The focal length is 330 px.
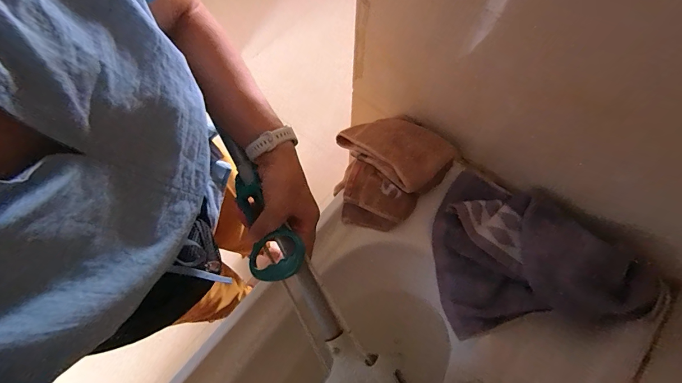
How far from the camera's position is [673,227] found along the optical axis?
393mm

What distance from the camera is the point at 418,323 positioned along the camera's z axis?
584 mm

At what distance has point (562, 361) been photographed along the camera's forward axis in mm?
444

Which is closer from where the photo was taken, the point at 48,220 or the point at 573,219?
the point at 48,220

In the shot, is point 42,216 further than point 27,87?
Yes

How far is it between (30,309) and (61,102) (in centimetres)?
12.3

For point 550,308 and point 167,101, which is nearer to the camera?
point 167,101

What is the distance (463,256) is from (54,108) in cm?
51.4

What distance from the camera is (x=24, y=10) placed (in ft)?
0.506

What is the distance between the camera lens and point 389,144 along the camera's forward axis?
0.554m

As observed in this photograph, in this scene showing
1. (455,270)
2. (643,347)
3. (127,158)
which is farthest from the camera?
(455,270)

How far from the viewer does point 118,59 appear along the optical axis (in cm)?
20.4

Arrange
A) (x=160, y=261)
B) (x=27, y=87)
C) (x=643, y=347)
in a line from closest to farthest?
(x=27, y=87) → (x=160, y=261) → (x=643, y=347)

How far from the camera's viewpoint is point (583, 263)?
17.69 inches

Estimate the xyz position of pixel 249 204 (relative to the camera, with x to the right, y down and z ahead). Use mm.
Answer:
(-115, 16, 415)

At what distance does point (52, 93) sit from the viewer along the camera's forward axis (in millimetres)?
169

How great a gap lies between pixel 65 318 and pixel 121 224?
68mm

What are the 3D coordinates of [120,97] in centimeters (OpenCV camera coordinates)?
(-14.0, -5.9, 20.9)

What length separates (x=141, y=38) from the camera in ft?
0.705

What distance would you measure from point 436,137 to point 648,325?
1.181 feet

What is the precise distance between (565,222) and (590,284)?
3.41 inches

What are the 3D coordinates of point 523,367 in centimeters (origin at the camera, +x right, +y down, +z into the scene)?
(25.9, 25.0, 47.0)
